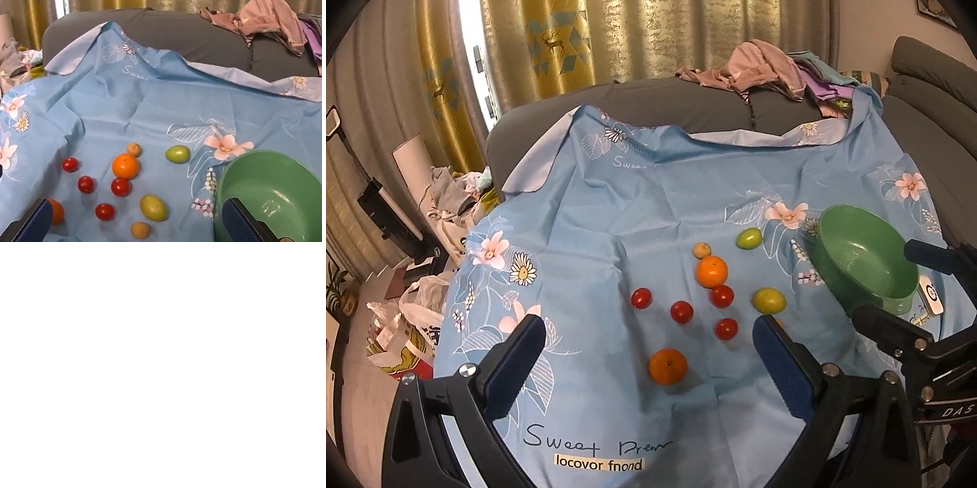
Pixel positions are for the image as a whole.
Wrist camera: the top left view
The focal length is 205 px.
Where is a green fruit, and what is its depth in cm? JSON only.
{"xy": [154, 207], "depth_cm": 28.2}
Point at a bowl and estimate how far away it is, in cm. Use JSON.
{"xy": [277, 205], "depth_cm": 28.6}
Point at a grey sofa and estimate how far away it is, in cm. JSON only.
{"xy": [206, 35], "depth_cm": 57.8}
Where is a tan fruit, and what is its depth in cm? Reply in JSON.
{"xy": [141, 229], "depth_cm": 26.3}
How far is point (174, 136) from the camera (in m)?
0.41
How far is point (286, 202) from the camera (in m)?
0.28
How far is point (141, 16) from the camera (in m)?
0.62
